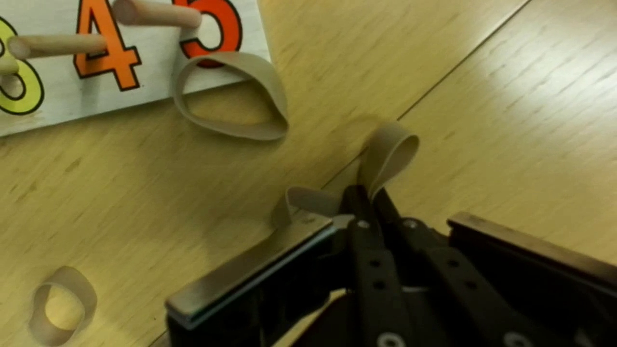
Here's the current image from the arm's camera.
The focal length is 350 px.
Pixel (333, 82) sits 15.4 centimeters from the camera.
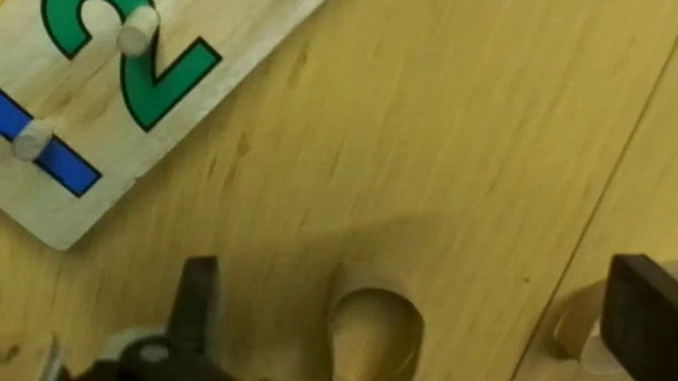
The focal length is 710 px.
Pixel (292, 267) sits 21.3 centimeters from the camera.
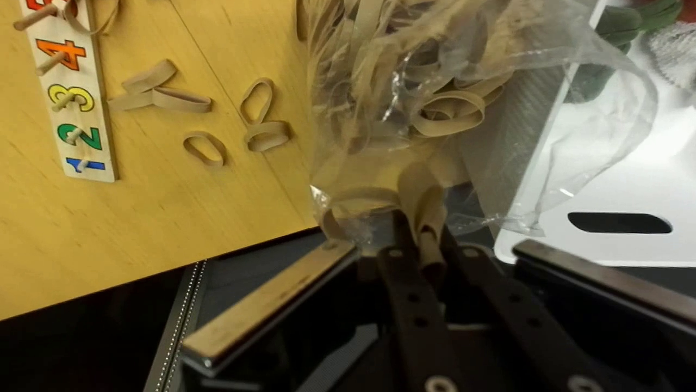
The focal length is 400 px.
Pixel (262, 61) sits 38.6 centimeters from the camera.
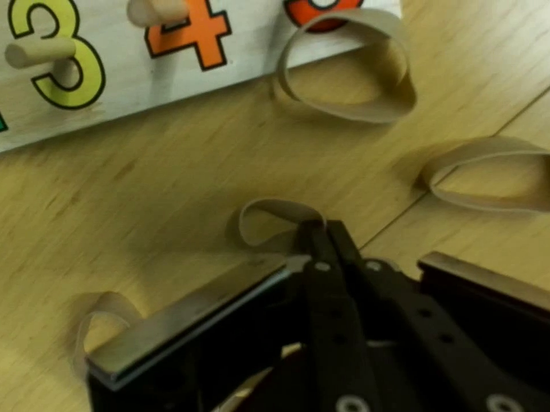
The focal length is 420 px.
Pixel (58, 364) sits 21.3 centimeters from the camera.
